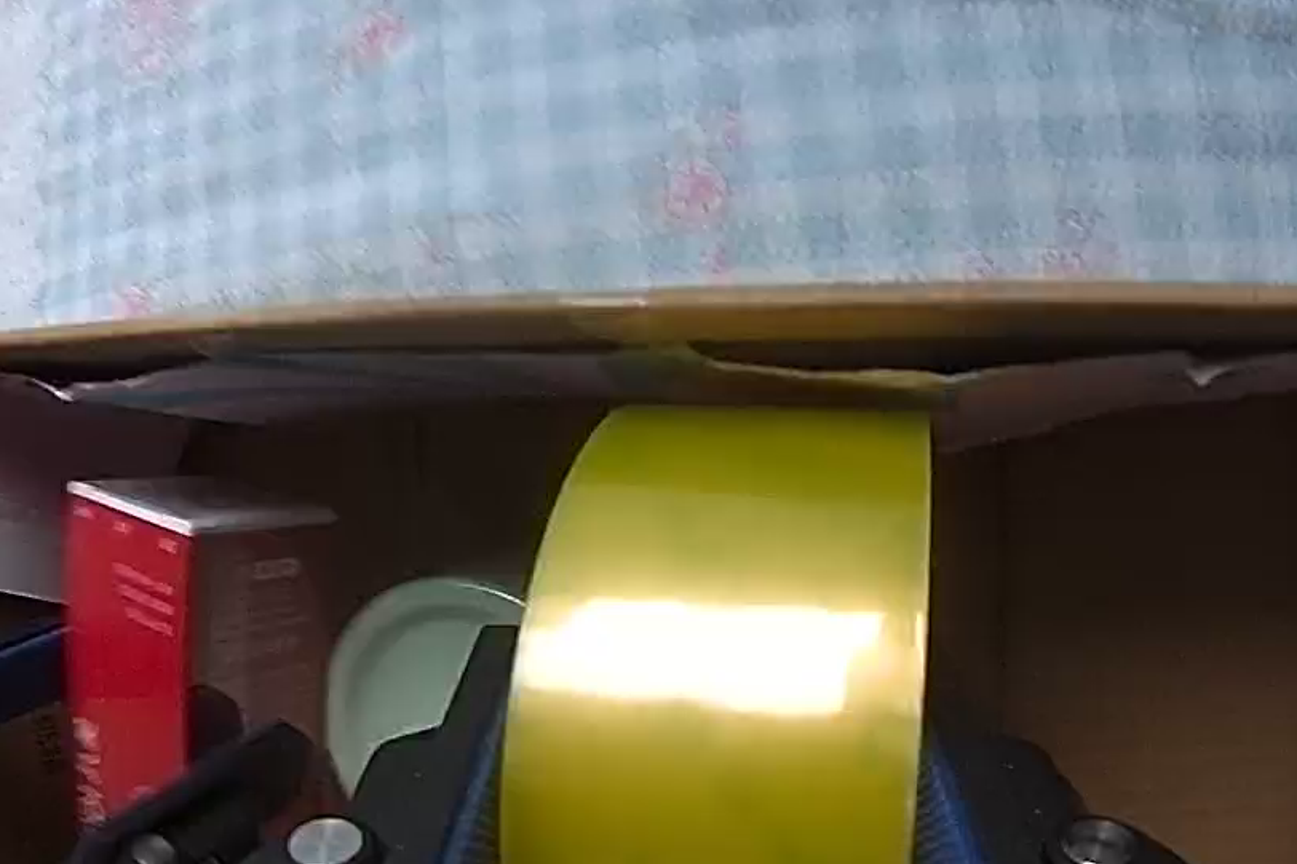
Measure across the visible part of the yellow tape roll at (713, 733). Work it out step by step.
Real size ~ 3.9 cm
Edges: (509, 717), (917, 752)
Size in pixels = sqrt((917 - 509)**2 + (752 - 717)**2) = 409 px
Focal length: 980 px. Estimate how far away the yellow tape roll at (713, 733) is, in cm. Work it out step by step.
Distance from the camera = focal length * real size / size in pixels = 980 * 3.9 / 409 = 9.3 cm
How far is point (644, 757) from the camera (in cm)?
8.8
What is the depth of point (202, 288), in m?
0.248
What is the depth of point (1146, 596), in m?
0.185
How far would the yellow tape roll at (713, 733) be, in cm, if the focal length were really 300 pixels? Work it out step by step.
Distance from the camera = focal length * real size / size in pixels = 300 * 3.9 / 409 = 2.9 cm
